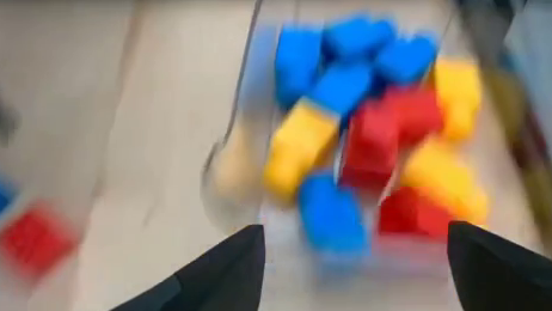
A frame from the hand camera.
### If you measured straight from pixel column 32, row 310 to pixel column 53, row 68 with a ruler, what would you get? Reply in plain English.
About 19.3 cm, straight-line.

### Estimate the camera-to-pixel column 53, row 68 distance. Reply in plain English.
It's about 33.5 cm away.

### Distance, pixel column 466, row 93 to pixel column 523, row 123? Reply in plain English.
5.8 cm

